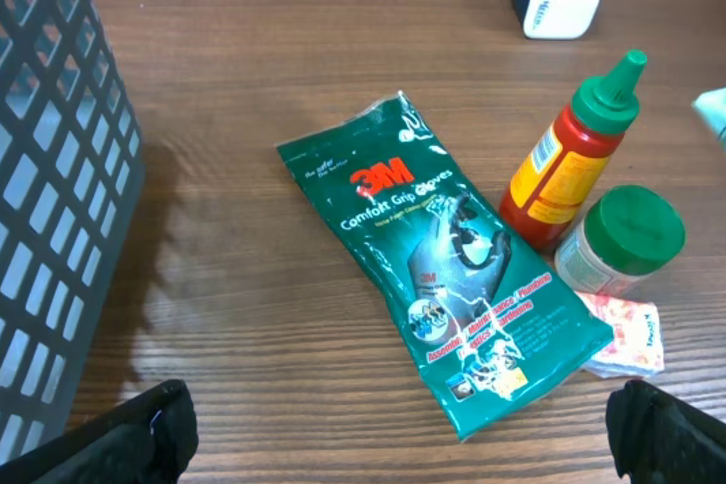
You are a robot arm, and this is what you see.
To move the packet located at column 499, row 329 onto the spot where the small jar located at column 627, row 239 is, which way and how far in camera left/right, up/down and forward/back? right: 87 millimetres / up: 65 millimetres / back: 14 millimetres
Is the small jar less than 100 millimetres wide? yes
